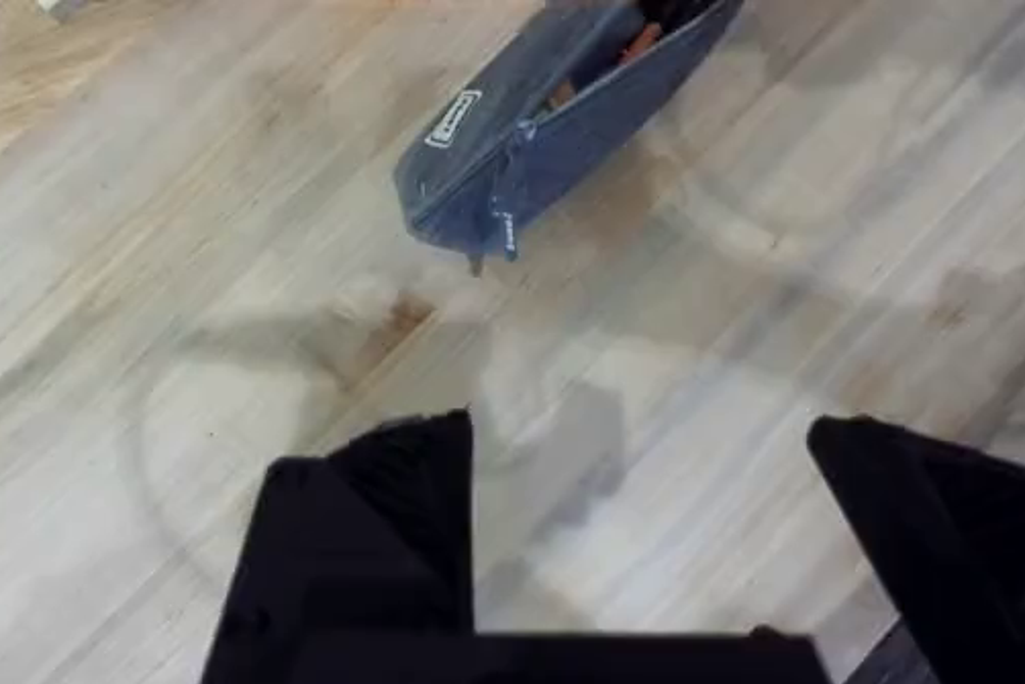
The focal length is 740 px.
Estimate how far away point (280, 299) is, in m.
0.434
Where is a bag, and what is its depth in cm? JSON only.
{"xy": [542, 123], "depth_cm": 36.2}
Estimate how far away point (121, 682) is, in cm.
41.4
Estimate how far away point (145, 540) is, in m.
0.418
